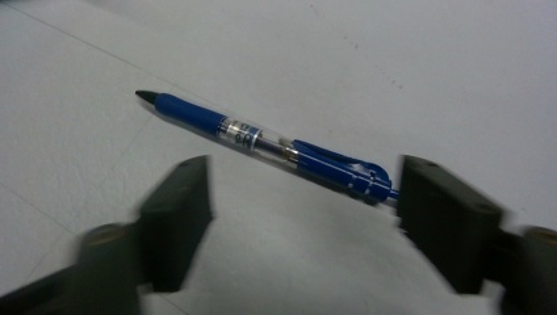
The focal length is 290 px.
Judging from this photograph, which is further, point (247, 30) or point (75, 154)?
point (247, 30)

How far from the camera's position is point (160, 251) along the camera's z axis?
0.213 feet

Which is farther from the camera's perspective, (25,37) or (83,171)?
(25,37)

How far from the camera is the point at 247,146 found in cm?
14.4

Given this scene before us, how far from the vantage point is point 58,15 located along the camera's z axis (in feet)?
0.619

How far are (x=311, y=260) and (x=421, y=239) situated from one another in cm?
5.9

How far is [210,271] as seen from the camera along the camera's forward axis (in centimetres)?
13.1

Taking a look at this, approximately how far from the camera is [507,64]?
15.9 cm

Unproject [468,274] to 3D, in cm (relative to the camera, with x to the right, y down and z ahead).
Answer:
(4.5, 2.8, 6.8)

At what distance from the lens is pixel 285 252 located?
0.132m

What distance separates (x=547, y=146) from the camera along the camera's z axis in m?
0.142

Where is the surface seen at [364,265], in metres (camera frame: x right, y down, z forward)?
(0.039, 0.049, 0.128)

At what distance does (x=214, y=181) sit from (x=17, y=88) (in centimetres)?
13.8

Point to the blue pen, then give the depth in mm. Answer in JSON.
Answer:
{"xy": [263, 143], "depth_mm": 142}

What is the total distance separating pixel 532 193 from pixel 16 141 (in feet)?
0.889

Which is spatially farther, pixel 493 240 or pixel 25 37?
pixel 25 37

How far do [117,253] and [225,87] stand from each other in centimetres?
12.3

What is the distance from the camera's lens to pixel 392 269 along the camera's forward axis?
12.7 centimetres
